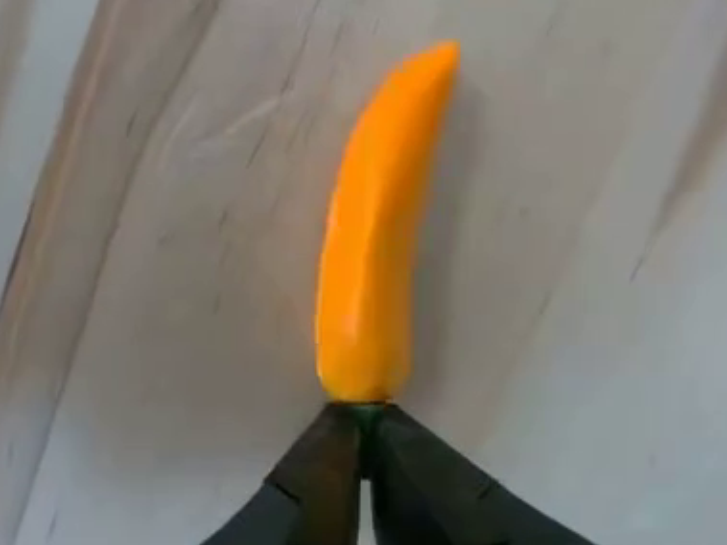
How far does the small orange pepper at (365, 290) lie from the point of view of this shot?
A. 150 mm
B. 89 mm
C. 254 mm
B
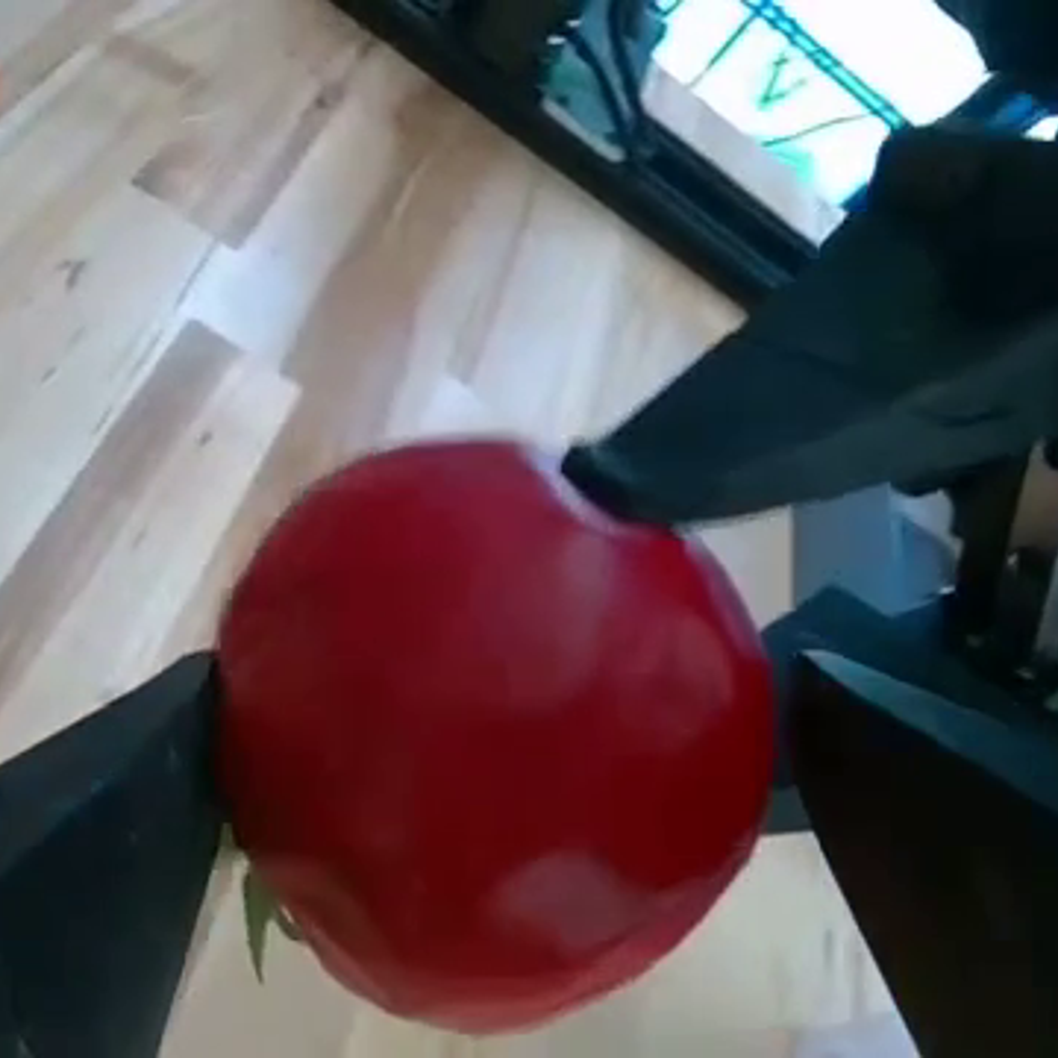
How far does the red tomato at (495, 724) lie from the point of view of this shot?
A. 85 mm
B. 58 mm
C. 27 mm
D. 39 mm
A
